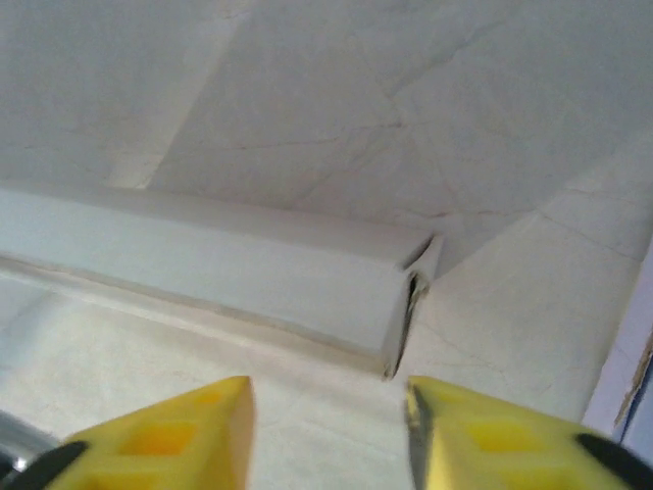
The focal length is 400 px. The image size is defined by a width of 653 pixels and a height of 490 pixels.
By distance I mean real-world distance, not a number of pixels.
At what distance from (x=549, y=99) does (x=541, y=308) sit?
105 mm

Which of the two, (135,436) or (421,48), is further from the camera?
(421,48)

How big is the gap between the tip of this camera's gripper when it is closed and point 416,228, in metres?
0.145

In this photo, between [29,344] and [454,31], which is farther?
[29,344]

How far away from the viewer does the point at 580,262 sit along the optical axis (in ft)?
0.646

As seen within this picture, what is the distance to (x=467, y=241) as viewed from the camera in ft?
0.698

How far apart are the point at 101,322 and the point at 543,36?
0.334 m

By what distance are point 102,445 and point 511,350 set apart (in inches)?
7.91

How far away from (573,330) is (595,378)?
2.6cm

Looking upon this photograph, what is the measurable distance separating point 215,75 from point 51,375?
10.64 inches

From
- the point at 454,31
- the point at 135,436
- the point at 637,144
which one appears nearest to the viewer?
the point at 135,436

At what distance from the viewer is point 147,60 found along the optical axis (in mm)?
268

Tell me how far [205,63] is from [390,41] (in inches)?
4.62

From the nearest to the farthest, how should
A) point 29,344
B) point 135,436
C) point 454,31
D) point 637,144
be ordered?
point 135,436 → point 637,144 → point 454,31 → point 29,344

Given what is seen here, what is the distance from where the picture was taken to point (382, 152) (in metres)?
0.223

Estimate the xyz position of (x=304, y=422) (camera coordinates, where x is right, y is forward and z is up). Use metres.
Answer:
(-0.011, 0.252, -0.111)

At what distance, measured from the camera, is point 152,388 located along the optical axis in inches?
11.39

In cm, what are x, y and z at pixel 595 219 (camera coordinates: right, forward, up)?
(13.3, 19.3, 1.3)

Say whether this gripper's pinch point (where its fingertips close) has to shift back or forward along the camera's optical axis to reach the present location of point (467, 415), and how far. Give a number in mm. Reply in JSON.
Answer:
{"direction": "back", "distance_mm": 22}

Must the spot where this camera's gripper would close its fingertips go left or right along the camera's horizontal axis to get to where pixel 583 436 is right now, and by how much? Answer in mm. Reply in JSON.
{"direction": "right", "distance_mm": 40}

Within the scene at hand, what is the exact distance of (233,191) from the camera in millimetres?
255

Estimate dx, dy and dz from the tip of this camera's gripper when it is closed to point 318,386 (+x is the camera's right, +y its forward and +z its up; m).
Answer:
(-0.003, 0.154, -0.051)

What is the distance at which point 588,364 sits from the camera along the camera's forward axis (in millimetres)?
199

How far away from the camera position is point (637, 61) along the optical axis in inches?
7.21

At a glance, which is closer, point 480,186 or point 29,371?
point 480,186

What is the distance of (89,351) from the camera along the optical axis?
306 mm

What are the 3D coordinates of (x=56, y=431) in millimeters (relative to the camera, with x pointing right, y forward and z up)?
(-217, 325, -151)
